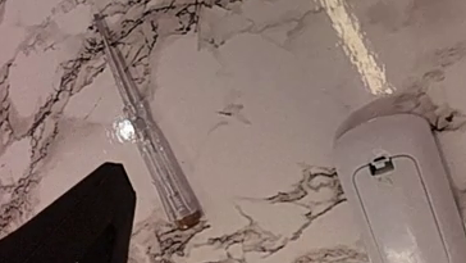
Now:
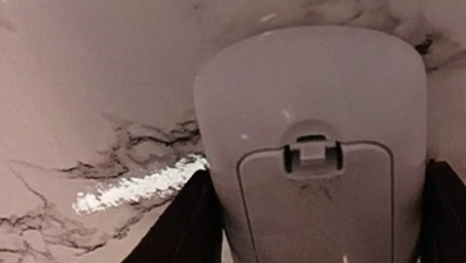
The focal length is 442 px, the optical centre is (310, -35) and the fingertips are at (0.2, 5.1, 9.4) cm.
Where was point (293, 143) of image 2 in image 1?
[372, 161]
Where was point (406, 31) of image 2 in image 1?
[440, 111]
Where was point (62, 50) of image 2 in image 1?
[277, 132]
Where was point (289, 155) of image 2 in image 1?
[372, 168]
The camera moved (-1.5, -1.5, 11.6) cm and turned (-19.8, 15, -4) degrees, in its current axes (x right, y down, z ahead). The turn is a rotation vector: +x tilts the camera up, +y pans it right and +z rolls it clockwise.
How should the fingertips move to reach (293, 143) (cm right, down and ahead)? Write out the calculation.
In image 1: (372, 161)
Lens distortion: too large to triangulate
Depth by eye ≈ 7.7 cm
Right of the camera = (x - centre x) · depth / focal length = (293 - 310) · 7.7 / 442 = -0.3 cm
Down from the camera = (y - centre y) · depth / focal length = (143 - (-35)) · 7.7 / 442 = 3.1 cm
From the fingertips = (right, down, depth) - fingertips = (-0.3, 3.1, 7.7) - (0.2, 5.1, 9.4) = (-0.5, -2.0, -1.7) cm
Between the fingers? no
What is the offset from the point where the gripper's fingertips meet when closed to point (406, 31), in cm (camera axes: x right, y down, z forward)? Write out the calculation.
In image 1: (440, 111)
Lens distortion: too large to triangulate
Depth by eye ≈ 8.9 cm
Right of the camera = (x - centre x) · depth / focal length = (406 - 310) · 8.9 / 442 = 1.9 cm
Down from the camera = (y - centre y) · depth / focal length = (31 - (-35)) · 8.9 / 442 = 1.3 cm
From the fingertips = (right, down, depth) - fingertips = (1.9, 1.3, 8.9) - (0.2, 5.1, 9.4) = (1.7, -3.8, -0.5) cm
Between the fingers? no
